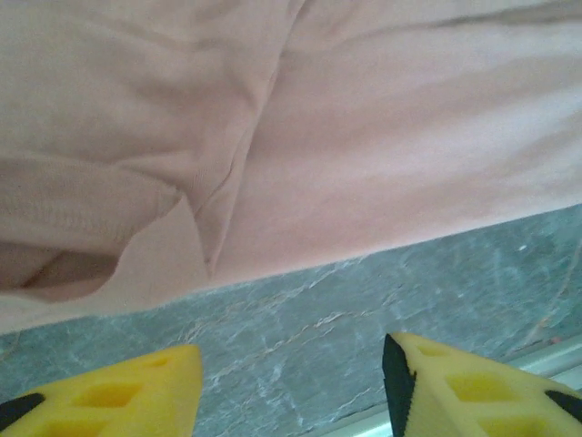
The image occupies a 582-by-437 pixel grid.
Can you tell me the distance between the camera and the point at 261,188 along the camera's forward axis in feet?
0.53

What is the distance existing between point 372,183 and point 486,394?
0.406 feet

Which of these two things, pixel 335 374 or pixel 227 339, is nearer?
pixel 227 339

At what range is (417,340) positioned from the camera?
0.08m

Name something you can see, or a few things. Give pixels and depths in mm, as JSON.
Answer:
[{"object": "pink cloth", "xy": [364, 137], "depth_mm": 172}]

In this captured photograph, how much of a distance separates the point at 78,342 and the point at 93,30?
12.7cm

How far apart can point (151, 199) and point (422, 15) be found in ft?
0.50

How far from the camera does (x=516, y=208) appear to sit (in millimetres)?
214

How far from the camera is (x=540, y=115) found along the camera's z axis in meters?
0.20

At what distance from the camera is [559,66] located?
0.666 feet

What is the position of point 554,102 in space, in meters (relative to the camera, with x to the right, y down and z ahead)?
(0.157, -0.068, 0.207)

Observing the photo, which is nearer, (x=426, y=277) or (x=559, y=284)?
(x=426, y=277)

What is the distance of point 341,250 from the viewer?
0.597 feet

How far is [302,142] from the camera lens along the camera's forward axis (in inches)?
6.43

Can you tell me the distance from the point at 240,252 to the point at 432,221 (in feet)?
0.35

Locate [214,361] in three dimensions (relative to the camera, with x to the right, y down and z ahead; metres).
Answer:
(-0.036, 0.070, 0.175)

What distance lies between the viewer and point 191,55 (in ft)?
0.47

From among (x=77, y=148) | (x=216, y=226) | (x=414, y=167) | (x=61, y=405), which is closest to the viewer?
(x=61, y=405)
